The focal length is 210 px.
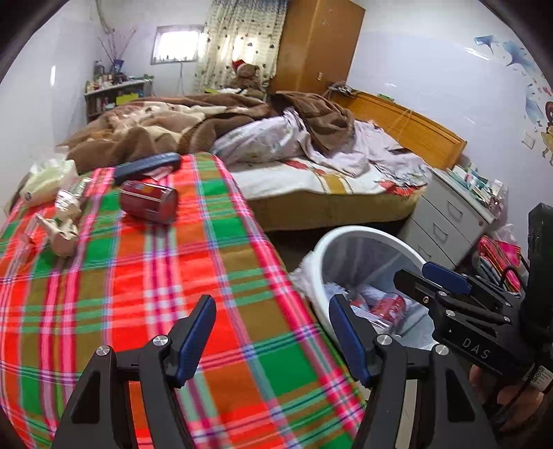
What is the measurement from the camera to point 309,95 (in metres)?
1.03

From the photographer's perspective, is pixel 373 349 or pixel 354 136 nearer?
pixel 373 349

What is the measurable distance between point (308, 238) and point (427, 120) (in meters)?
1.19

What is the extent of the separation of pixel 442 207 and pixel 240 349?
3.455 ft

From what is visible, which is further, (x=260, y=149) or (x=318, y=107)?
(x=318, y=107)

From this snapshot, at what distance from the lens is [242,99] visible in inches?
48.19

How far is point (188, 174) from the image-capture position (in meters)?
0.37

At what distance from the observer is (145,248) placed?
0.762ft

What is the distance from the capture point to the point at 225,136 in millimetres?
597

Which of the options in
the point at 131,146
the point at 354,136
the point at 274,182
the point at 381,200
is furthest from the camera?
the point at 354,136

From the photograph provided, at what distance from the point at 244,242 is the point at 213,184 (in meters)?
0.16

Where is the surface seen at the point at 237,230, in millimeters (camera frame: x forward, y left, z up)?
(285, 50, 15)

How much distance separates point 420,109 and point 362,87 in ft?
2.29

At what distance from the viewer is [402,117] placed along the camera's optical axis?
115.8 cm

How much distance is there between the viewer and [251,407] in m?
0.14

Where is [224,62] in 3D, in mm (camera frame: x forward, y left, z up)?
(1730, 568, 2057)

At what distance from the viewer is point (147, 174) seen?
1.098ft
